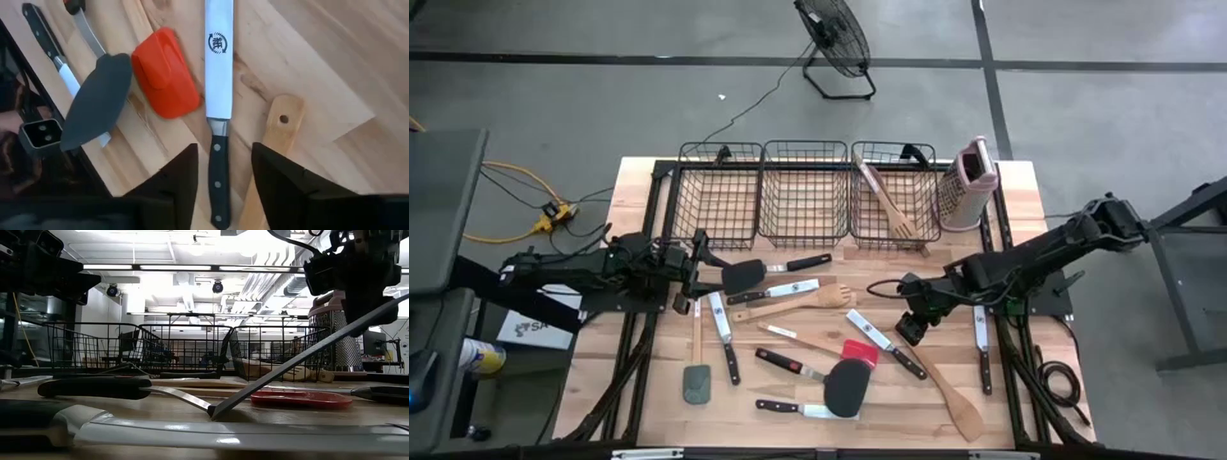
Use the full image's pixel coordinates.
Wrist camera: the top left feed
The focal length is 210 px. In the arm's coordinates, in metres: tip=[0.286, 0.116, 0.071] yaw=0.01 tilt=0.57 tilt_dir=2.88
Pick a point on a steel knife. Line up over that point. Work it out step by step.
Steel knife: pixel (217, 108)
Spot straight below the gripper: (271, 119)
Gap right in the image ≈ -0.049 m
Gap up in the image ≈ 0.006 m
Image right, in the arm's axes = (cos(yaw), sin(yaw)) = (cos(0.01), sin(0.01)) = (1.000, 0.010)
Image up, in the arm's axes = (-sin(yaw), cos(yaw)) = (-0.010, 1.000)
Move = gap right * image right + gap up * image up = -0.049 * (1.000, 0.010) + 0.006 * (-0.010, 1.000) = (-0.049, 0.006) m
New position = tip + move = (0.286, 0.116) + (-0.049, 0.006) = (0.237, 0.122) m
Length of the move = sqrt((-0.049)^2 + 0.006^2) = 0.049 m
Already lined up (within 0.02 m)? 0.049 >= 0.02, so no
